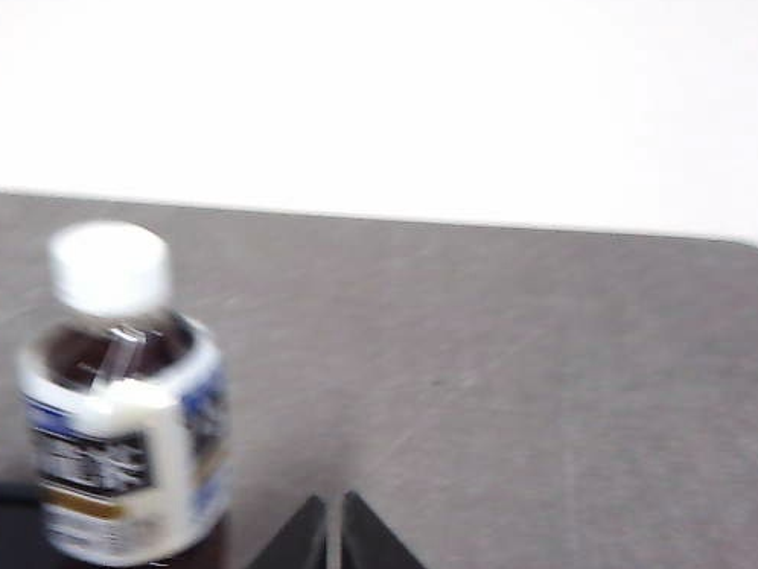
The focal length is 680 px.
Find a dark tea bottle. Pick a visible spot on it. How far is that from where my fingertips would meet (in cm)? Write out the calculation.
Where the fingertips would meet: at (335, 517), depth ≈ 12.3 cm
Dark tea bottle: at (124, 388), depth ≈ 20.3 cm
Ahead = object depth - fingertip depth = 20.3 - 12.3 = 8.0 cm
Right of the fingertips ≈ -6.2 cm
Down from the fingertips ≈ -1.9 cm
Distance = sqrt(ahead^2 + right^2 + down^2) = sqrt(8.0^2 + (-6.2)^2 + (-1.9)^2) = 10.3 cm
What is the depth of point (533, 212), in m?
0.717
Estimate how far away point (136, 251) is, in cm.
20.6
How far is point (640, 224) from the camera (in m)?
0.720
